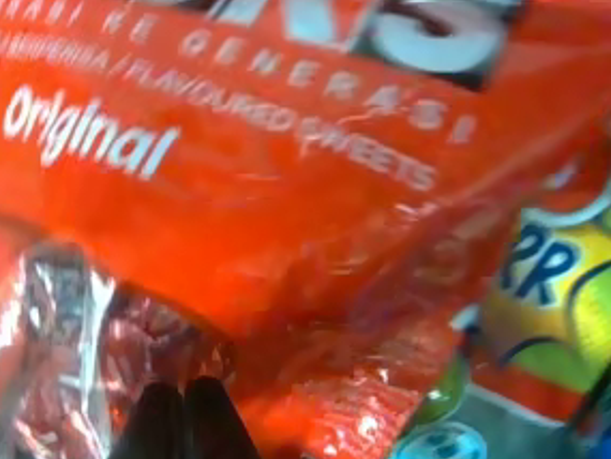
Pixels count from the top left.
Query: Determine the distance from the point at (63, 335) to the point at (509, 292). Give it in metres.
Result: 0.095
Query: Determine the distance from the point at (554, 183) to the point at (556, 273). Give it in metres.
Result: 0.019
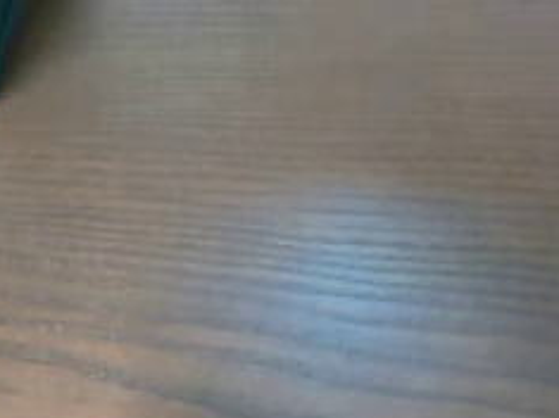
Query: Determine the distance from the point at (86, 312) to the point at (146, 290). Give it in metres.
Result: 0.019
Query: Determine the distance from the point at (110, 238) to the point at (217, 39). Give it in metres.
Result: 0.093
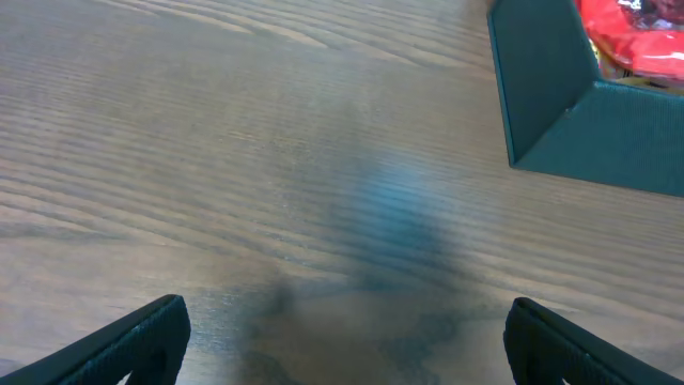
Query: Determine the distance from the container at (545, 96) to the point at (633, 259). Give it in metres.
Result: 0.116
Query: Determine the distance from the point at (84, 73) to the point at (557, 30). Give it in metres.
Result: 0.306
